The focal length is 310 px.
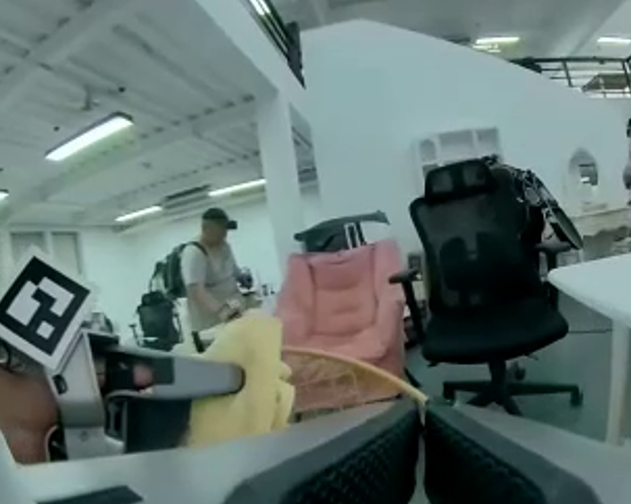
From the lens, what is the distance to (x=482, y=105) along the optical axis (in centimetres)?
297.9

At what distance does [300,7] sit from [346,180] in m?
3.465

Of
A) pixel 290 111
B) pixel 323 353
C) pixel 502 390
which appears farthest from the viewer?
pixel 290 111

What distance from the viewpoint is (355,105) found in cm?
339.2

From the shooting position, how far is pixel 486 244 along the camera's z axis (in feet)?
4.167

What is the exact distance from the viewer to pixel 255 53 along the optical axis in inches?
91.43

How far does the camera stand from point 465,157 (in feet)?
9.689

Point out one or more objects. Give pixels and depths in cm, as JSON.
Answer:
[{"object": "cloth", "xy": [263, 380], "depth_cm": 26.8}]

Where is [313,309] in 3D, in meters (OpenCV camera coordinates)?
(-0.016, 0.297, 1.676)

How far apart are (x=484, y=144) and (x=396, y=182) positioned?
1048 millimetres

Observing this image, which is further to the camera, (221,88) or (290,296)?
(221,88)

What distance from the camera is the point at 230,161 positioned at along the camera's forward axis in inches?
200.81

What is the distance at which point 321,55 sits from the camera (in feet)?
11.543

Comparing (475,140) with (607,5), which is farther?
(607,5)

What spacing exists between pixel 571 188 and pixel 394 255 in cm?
275.4

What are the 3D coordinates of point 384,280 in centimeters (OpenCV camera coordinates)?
(34.2, 14.6, 158.2)

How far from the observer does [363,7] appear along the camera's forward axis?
5717 mm

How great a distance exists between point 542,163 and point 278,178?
282.6 centimetres
